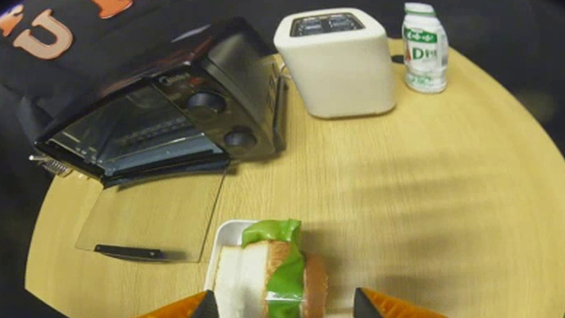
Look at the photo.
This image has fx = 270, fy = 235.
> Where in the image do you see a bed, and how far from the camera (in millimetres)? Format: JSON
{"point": null, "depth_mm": null}
> Point to a wooden table, then give the depth in millimetres. Format: JSON
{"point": [449, 193], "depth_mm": 274}
> Locate the bottle and estimate the distance from the camera (millimetres). Format: JSON
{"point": [425, 47], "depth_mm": 296}
> Compute the depth of the white toaster in camera coordinates. [millimetres] No need to be exact. Format: JSON
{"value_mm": 291}
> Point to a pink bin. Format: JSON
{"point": null}
> Depth of the point at column 102, row 142 from the viewer, in millimetres? No need to be exact. Format: JSON
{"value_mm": 424}
> How far off is the point at column 134, row 194 from whoever took this picture, in millimetres? No need to be exact. Format: JSON
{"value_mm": 419}
